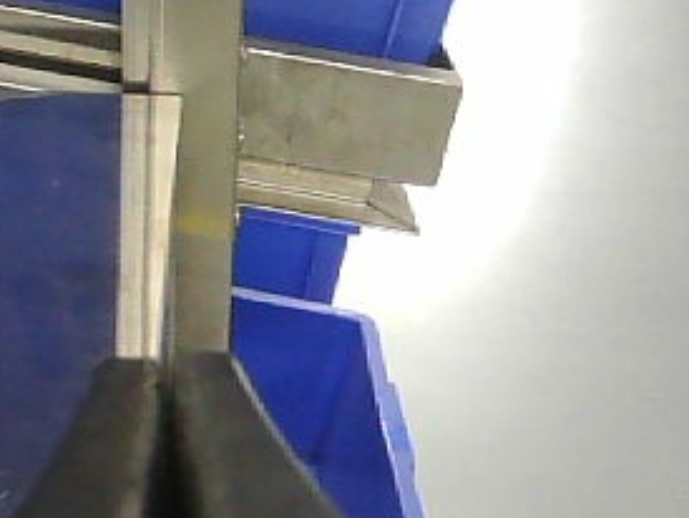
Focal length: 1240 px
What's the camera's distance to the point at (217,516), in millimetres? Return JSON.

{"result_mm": 89}

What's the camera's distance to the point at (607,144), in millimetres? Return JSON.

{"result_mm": 2682}

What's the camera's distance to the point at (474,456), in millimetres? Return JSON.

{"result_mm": 1721}

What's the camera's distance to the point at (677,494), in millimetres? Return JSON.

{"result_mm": 1697}

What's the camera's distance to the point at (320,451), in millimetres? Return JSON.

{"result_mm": 1263}

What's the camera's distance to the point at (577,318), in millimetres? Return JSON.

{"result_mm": 2056}

